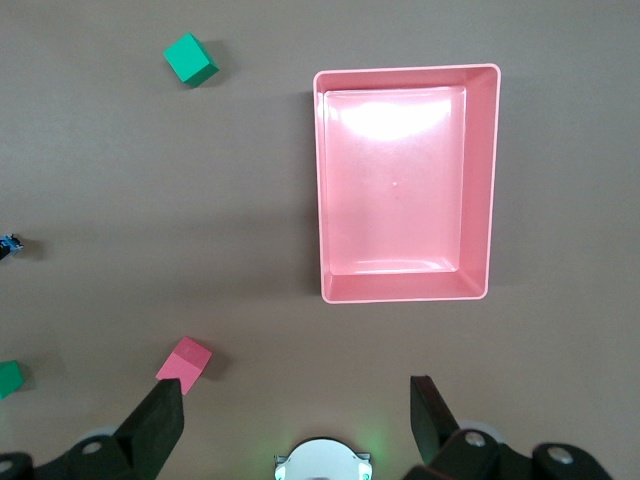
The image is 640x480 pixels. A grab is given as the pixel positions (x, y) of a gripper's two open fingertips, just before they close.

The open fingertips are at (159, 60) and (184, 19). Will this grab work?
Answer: No

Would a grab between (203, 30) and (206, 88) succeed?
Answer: Yes

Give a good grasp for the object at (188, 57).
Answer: [[175, 75], [213, 48]]

